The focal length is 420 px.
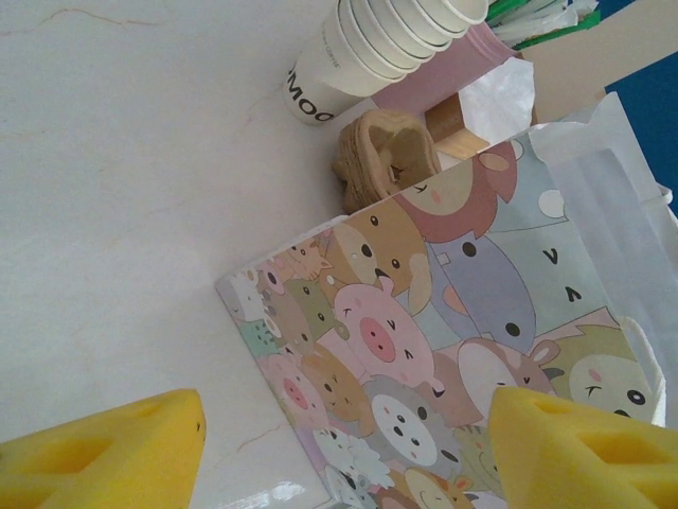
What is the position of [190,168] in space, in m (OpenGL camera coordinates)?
(-0.123, 0.071, -0.343)

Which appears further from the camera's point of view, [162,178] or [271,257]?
[162,178]

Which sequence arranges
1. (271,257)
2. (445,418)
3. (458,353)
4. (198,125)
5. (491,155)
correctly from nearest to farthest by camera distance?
(491,155) → (458,353) → (445,418) → (271,257) → (198,125)

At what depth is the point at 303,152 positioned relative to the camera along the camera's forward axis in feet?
1.385

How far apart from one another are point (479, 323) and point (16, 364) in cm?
26.3

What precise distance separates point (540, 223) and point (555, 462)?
0.291ft

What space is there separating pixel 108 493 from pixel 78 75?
0.338 meters

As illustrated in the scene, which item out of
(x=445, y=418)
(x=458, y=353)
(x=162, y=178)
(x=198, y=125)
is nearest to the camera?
(x=458, y=353)

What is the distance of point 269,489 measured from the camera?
321mm

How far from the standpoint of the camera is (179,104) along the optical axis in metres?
0.351

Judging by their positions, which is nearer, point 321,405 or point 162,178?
point 321,405

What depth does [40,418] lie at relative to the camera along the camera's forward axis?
0.246 meters

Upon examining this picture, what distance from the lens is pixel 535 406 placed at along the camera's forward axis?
79mm

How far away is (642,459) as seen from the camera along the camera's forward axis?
0.219 ft

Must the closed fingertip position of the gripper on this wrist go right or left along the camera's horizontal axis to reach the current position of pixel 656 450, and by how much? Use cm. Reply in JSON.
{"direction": "right", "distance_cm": 4.8}

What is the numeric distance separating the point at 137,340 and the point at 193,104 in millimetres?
203

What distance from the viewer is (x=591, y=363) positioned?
14.6 cm

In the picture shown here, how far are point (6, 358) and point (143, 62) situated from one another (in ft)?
0.796

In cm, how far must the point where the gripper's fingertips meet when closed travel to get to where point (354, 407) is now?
18.2

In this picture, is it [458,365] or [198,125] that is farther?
[198,125]

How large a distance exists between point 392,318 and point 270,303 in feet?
0.344

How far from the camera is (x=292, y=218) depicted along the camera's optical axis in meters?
0.394

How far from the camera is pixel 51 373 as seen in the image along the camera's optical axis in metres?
0.254

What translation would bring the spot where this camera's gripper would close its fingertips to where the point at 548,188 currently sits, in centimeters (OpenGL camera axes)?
(6.5, 5.6, -3.8)

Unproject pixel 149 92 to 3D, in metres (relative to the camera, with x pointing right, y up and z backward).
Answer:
(-0.154, 0.131, -0.337)

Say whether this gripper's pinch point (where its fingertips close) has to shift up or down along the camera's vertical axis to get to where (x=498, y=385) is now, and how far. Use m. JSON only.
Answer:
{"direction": "down", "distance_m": 0.022}

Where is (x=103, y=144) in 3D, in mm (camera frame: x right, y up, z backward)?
(-174, 81, -305)
